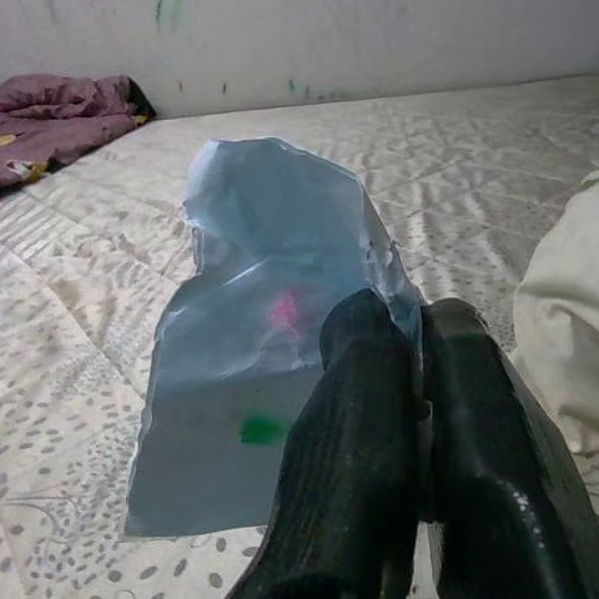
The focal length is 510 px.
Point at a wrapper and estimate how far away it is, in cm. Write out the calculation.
Position in the image: (265, 373)
Opposite edges: (245, 527), (323, 160)
Apparent size = √((323 − 245)² + (527 − 160)²) = 375 px
True size ≈ 8.8 cm
Depth = focal length × true size / apparent size = 510 × 8.8 / 375 = 12.0 cm
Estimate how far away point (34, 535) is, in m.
0.279
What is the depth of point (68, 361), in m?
0.424
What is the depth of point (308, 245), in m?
0.123
